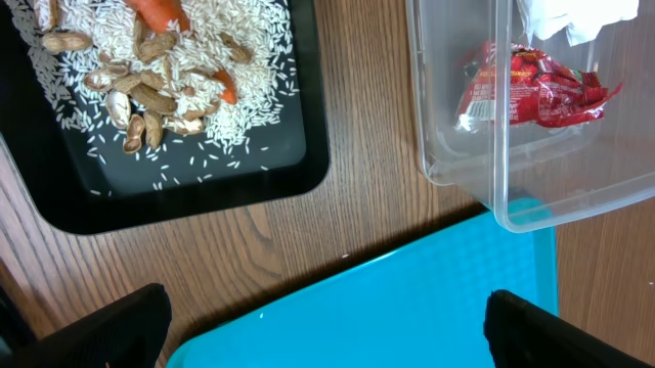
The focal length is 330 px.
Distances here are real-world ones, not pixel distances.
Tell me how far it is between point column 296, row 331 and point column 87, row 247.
About 19 centimeters.
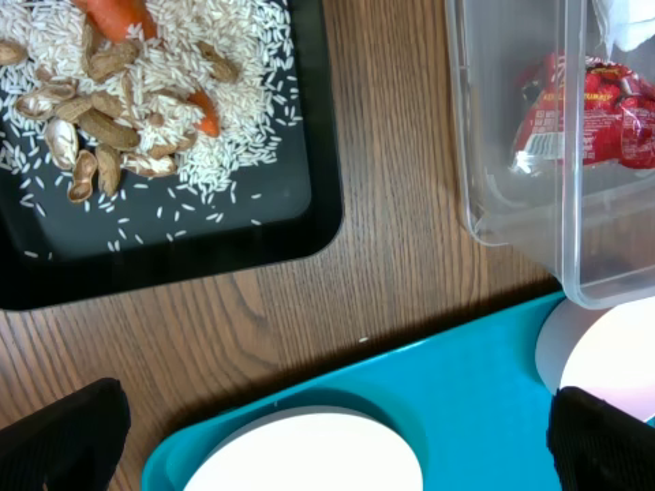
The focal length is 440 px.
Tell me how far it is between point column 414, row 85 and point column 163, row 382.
About 25 centimeters.
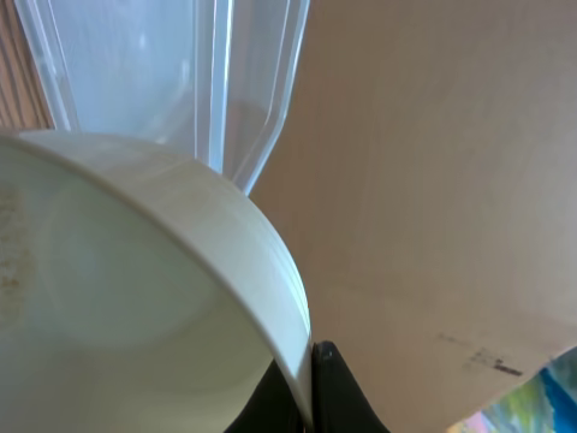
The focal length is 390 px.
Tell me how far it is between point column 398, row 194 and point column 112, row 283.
About 59 centimeters.
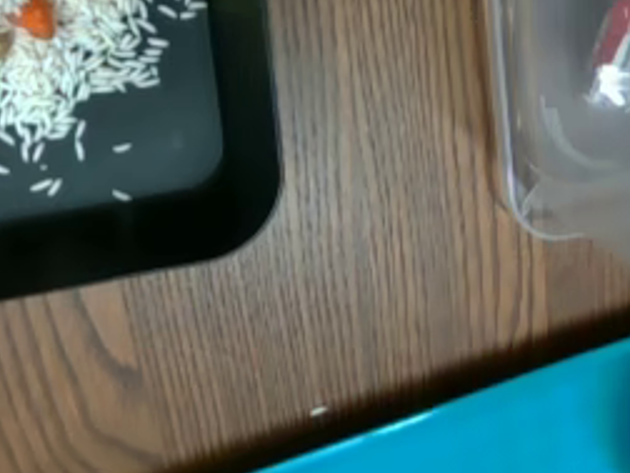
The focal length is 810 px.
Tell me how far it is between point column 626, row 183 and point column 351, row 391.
About 13 centimeters.
